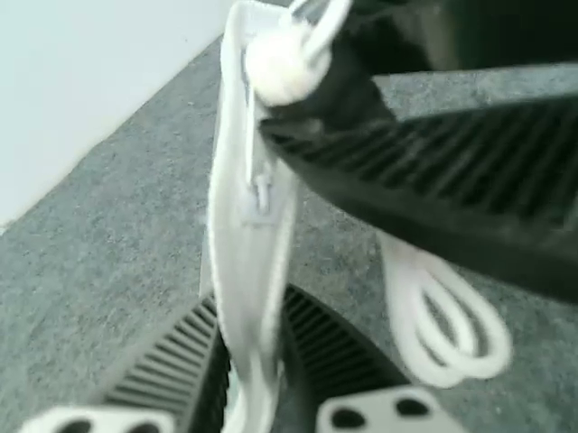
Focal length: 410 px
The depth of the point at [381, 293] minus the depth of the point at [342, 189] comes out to 199 mm.
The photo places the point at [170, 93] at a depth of 465 mm.
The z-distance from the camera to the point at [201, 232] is 334 mm.
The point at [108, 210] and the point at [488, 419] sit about 333 mm from each other.
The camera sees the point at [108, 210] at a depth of 374 mm.
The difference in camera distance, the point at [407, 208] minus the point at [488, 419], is -155 mm.
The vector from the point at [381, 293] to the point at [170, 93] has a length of 337 mm.
